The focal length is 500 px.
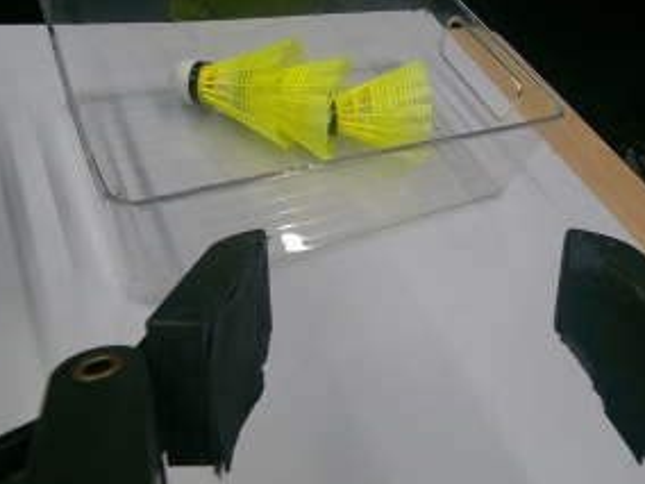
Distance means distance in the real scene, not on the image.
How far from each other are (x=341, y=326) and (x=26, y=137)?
20.3cm

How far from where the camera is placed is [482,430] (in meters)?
0.242

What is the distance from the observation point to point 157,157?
29.8cm

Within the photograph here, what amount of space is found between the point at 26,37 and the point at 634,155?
1.743 m

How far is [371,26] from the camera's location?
1.236ft

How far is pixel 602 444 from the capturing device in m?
0.249

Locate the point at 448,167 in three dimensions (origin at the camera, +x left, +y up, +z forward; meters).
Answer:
(-0.071, 0.042, 0.269)

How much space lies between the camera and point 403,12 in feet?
1.227

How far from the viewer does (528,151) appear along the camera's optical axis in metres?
0.301

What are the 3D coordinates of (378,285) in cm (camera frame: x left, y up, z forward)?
(-3.2, -2.4, 27.9)

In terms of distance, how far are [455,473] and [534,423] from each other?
0.179ft

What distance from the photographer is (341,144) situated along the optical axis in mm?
331

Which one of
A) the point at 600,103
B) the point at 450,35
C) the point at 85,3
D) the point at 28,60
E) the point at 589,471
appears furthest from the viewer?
the point at 600,103

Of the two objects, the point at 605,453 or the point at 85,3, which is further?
the point at 85,3

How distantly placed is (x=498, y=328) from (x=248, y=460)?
15.3cm

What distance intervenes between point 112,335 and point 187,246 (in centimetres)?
5.4

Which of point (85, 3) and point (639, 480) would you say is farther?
point (85, 3)

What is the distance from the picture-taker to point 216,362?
0.069 m

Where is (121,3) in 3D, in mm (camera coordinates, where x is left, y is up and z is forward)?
(111, 133, 283)

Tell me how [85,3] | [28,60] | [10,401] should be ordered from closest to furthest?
[10,401]
[85,3]
[28,60]

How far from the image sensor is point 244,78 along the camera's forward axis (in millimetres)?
298

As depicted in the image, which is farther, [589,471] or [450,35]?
[450,35]

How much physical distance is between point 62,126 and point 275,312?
6.57 inches
